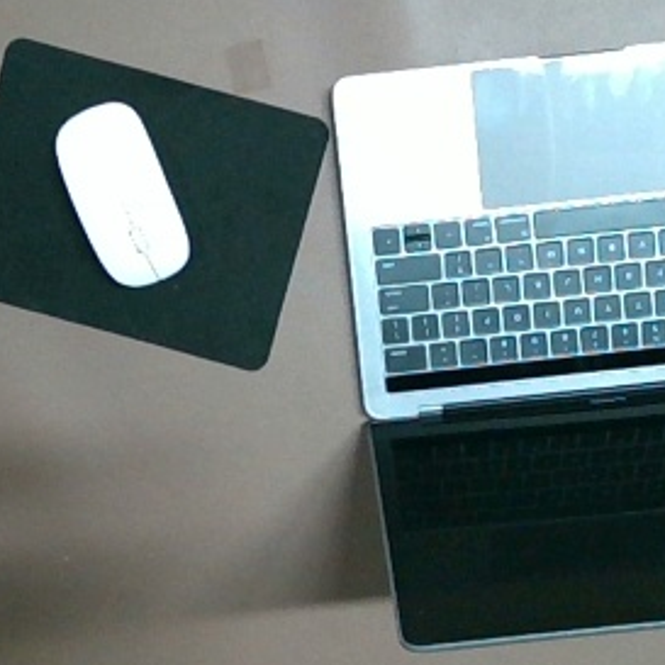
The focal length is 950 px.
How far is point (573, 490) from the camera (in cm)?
50.7
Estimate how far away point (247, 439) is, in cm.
60.1
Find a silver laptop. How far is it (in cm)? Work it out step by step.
Location: (605, 220)
Edges: (580, 55), (615, 390)
Span in the image = sqrt((615 - 580)^2 + (390 - 55)^2) = 337 px
Real span: about 20.5 cm
Depth = focal length * real span / span in the image = 950 * 20.5 / 337 = 57.8 cm
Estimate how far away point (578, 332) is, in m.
0.58
